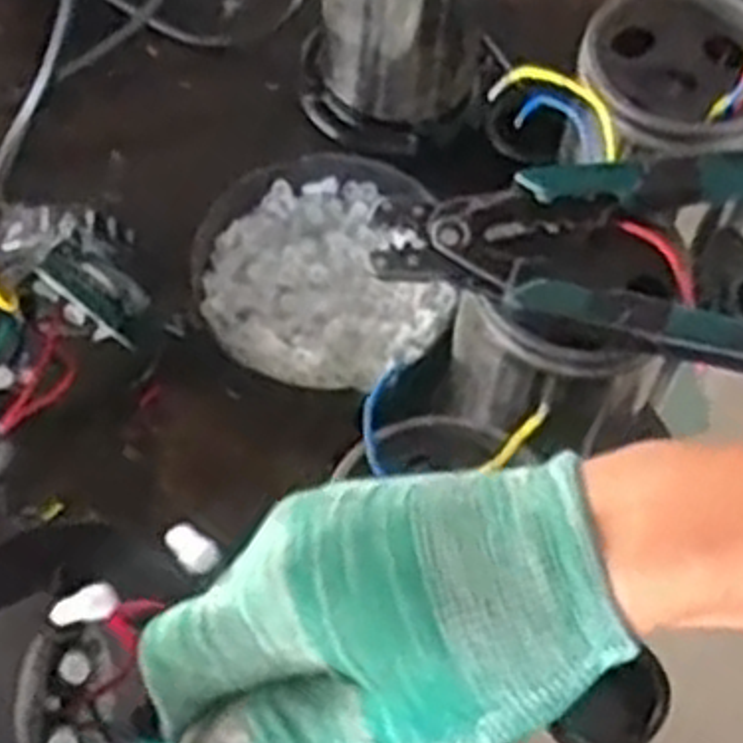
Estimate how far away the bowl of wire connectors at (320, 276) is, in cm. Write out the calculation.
Endpoints: (191, 290), (456, 290)
Physical size: about 14.6 cm
Size in pixels = 456 - 191 = 265 px
Focal length: about 1320 px
Depth = focal length * physical size / size in pixels = 1320 * 14.6 / 265 = 72.7 cm
